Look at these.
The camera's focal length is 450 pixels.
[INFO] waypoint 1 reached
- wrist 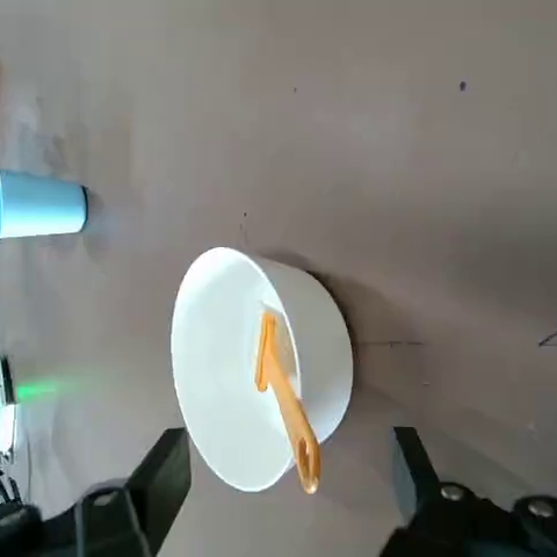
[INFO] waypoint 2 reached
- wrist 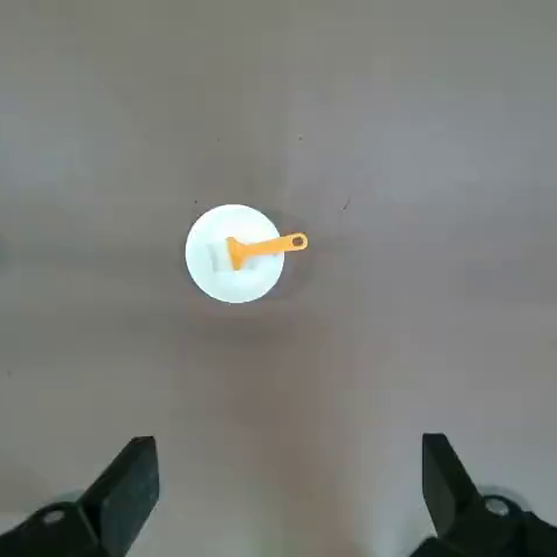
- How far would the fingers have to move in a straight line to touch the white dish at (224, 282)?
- 43.3cm.
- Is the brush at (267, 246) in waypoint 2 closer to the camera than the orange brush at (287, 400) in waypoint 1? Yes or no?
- No.
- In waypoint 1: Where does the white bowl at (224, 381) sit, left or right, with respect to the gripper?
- Left.
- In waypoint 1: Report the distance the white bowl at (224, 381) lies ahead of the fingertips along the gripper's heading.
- 11.6cm.
